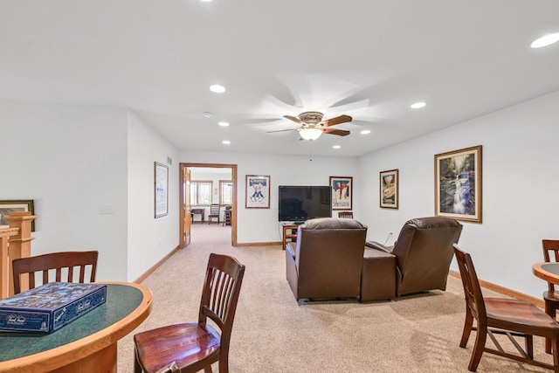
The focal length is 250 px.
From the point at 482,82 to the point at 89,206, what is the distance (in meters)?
4.62

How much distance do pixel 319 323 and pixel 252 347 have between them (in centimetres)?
74

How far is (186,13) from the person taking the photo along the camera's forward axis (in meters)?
1.57

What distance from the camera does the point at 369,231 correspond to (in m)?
6.48

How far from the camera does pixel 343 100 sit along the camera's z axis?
2.90 m

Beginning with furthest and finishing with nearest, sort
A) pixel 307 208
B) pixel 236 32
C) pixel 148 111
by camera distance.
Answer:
pixel 307 208 → pixel 148 111 → pixel 236 32

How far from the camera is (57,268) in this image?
155 cm

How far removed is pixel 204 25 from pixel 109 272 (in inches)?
120

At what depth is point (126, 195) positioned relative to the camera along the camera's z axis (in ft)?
10.2

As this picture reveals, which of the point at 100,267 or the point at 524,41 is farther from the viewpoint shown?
the point at 100,267

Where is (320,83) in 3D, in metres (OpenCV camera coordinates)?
(0.41, -1.04, 2.49)

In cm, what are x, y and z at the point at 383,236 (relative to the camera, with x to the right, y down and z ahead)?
(247, 119, 588)

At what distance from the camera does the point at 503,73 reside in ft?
7.65

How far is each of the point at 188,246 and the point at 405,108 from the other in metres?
5.53

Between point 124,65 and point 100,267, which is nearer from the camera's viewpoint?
point 124,65

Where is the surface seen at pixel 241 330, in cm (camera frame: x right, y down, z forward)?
(-37, 139, 238)

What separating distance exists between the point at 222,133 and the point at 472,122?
397 cm

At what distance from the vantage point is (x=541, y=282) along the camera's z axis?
2832 millimetres

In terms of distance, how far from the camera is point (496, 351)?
1760mm

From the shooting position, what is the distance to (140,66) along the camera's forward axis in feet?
7.20

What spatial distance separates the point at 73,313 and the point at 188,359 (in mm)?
567

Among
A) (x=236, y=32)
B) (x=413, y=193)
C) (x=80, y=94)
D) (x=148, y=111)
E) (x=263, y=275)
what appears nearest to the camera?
(x=236, y=32)

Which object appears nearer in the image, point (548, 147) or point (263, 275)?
point (548, 147)
